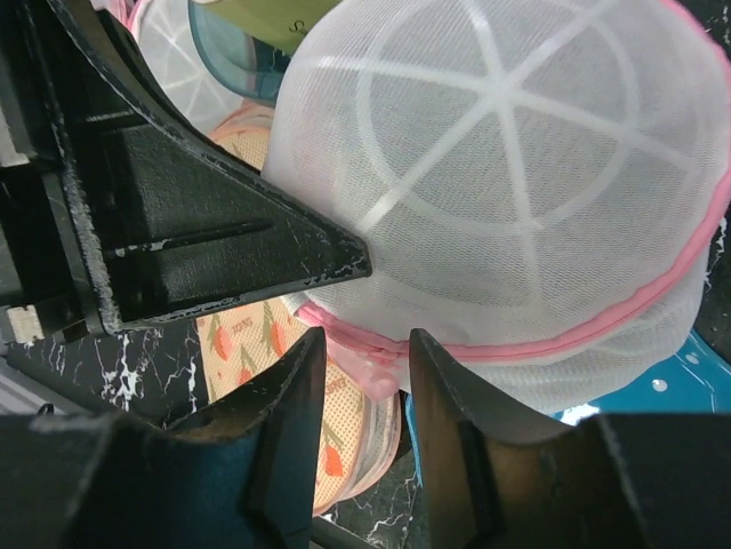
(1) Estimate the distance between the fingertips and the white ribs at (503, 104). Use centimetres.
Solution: 8.6 cm
